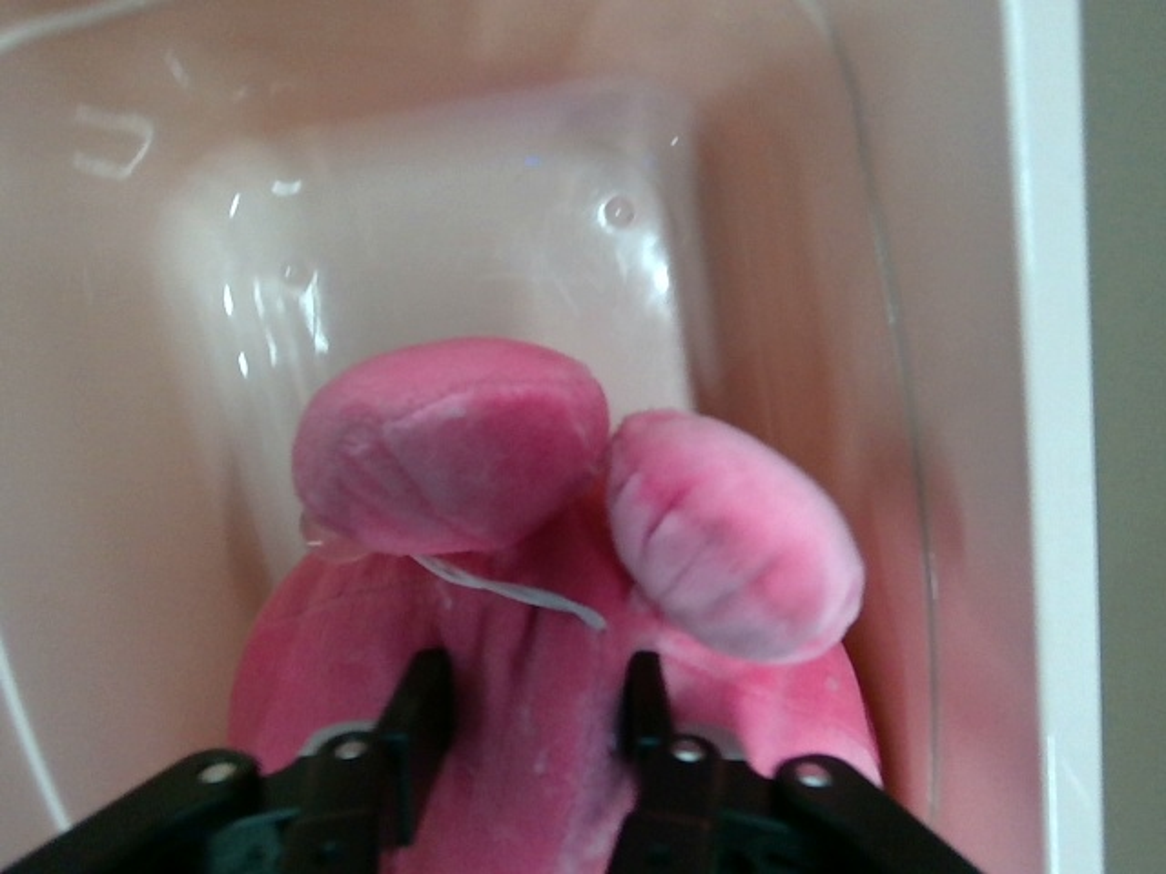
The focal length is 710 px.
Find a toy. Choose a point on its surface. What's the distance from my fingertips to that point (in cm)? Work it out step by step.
Where the fingertips would meet: pixel (541, 696), depth ≈ 16.4 cm
Toy: pixel (483, 527), depth ≈ 14.2 cm
Forward = object depth − fingertip depth = 14.2 − 16.4 = -2.2 cm
Right of the fingertips ≈ -1.0 cm
Down from the fingertips ≈ -4.2 cm
Distance = √(forward² + right² + down²) = √((-2.2)² + (-1.0)² + (-4.2)²) = 4.8 cm
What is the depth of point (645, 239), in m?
0.24
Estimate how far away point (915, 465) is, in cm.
16.5
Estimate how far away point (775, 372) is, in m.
0.25
